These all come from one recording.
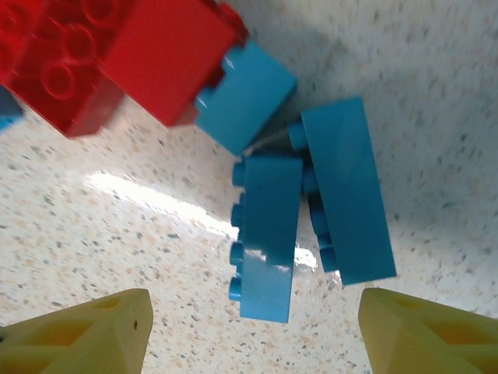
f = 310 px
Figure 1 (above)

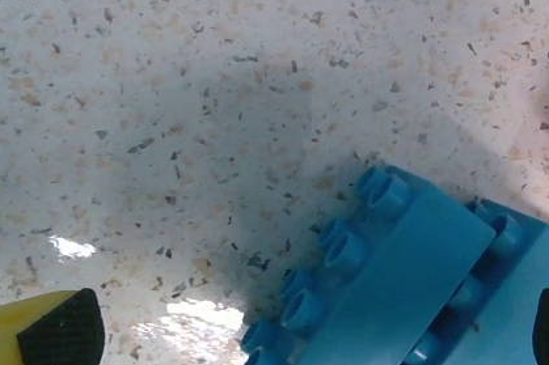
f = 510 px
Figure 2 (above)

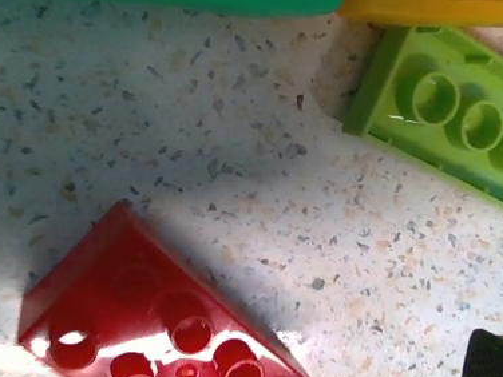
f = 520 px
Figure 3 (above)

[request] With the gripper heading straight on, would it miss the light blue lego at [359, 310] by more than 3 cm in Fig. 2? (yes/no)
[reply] No.
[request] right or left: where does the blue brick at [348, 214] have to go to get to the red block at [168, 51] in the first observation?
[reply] Left.
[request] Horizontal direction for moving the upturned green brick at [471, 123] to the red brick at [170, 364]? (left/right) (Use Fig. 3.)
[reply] Left.
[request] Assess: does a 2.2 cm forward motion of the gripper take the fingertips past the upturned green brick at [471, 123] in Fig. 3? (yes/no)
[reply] No.
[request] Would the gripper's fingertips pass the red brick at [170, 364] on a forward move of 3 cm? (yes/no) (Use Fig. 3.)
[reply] Yes.
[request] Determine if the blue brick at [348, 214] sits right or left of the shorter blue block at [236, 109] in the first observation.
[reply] Right.
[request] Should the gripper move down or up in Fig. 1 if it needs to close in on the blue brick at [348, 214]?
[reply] Up.
